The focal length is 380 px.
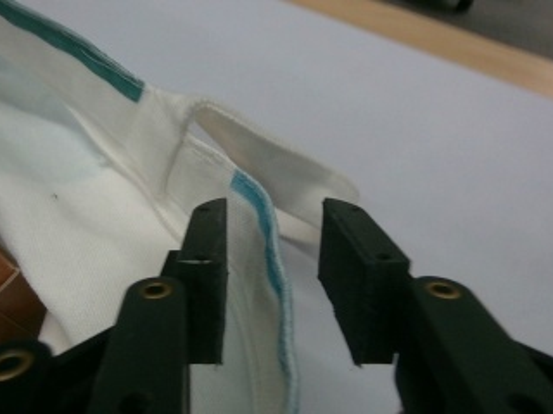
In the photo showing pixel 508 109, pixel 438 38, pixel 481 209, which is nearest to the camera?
pixel 481 209

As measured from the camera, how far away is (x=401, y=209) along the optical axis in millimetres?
213

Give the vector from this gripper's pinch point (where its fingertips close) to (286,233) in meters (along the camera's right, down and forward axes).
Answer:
(0.006, 0.005, 0.078)

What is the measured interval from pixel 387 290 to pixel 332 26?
281mm

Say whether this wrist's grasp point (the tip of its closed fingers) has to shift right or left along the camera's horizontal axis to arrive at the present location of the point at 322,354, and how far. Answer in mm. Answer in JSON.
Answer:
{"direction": "right", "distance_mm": 21}

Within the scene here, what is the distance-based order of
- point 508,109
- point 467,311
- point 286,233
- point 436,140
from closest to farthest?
point 467,311 → point 286,233 → point 436,140 → point 508,109

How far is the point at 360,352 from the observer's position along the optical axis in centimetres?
8.1

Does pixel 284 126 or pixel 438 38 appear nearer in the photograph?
pixel 284 126

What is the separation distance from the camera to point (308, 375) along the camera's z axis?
15.8 cm

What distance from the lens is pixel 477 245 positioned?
0.208 m

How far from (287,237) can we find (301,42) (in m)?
0.171

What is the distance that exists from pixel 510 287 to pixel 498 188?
0.064 metres

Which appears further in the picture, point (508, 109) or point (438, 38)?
point (438, 38)

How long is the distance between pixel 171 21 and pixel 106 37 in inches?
2.02

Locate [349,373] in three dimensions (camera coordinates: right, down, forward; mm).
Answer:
(31, 70, 161)

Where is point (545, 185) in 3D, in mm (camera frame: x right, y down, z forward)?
(161, -13, 240)

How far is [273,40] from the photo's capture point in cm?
28.4

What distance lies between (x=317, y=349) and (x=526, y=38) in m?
1.662

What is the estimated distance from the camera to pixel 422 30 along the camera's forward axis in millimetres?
351

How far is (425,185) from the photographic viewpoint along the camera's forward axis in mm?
226

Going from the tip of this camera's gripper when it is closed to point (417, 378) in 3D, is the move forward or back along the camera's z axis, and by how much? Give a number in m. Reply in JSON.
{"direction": "back", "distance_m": 0.042}

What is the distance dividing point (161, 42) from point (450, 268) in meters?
0.237

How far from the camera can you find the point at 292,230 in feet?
0.630

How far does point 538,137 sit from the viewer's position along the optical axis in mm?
265

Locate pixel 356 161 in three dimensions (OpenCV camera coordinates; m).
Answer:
(0.047, -0.027, 0.228)

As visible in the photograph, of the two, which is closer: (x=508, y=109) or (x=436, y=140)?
(x=436, y=140)

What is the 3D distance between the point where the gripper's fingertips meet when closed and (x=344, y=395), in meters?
0.086
